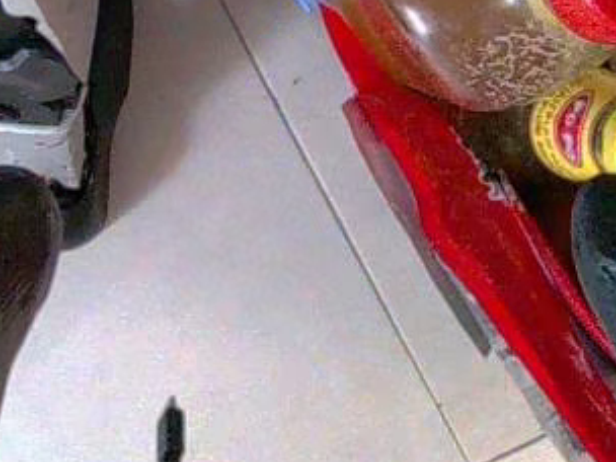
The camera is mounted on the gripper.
Between the point at <9, 298> and the point at <104, 280>, the one that lies farther from the camera is the point at <104, 280>.
In this image, the depth of the tiled floor near <221, 280> is roughly 65.0 cm.
The point at <130, 321> has a depth from the camera of 65.3 cm.
The distance from the tiled floor near <221, 280> to the point at <57, 434> is 18.6 cm.
From the lens, the point at <525, 456> is about 70.7 cm away.
The point at <390, 426> has a depth from the camera of 69.2 cm.
From where the picture was taken, the point at <57, 434> is about 66.8 cm away.
